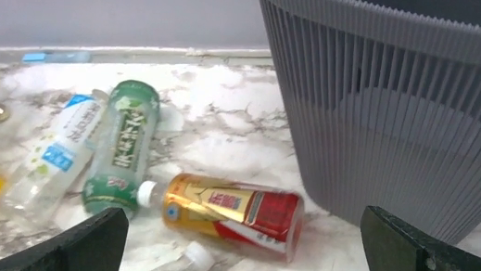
> If a pointer landed on the green-capped bottle at <119, 165> when it was meant for the red-labelled bottle at <246, 214>, which direction would correct it, right or left?
Right
> If the green-capped bottle at <119, 165> and the red-labelled bottle at <246, 214> swapped places, which one would move leftward in the picture, the red-labelled bottle at <246, 214> or the green-capped bottle at <119, 165>?
The red-labelled bottle
> If you crop this photo a little at a time from the bottom edge, which of the red-labelled bottle at <246, 214> or the green-capped bottle at <119, 165> gets cut off first?
The red-labelled bottle
